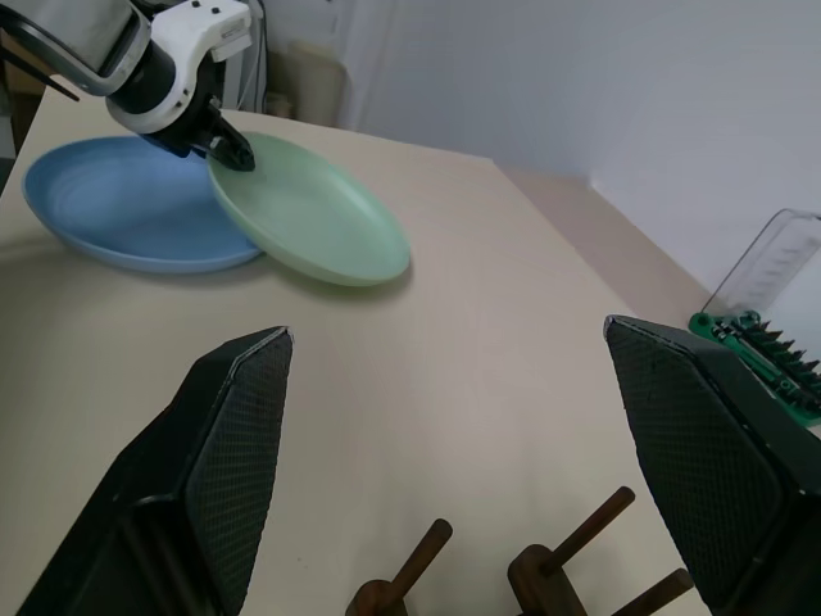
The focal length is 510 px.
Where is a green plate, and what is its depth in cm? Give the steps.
Location: (300, 208)
Endpoints: (249, 173), (396, 276)
Size in pixels = √((396 - 249)² + (276 - 173)²) = 179 px
Physical size ≈ 16.8 cm
Depth = focal length · physical size / size in pixels = 510 · 16.8 / 179 = 47.9 cm
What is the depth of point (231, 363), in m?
0.076
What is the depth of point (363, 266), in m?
0.446
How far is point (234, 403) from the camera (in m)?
0.071
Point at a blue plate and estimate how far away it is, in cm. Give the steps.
Location: (135, 205)
Endpoints: (28, 170), (249, 240)
Size in pixels = √((249 - 28)² + (240 - 170)²) = 232 px
Physical size ≈ 17.2 cm
Depth = focal length · physical size / size in pixels = 510 · 17.2 / 232 = 37.8 cm
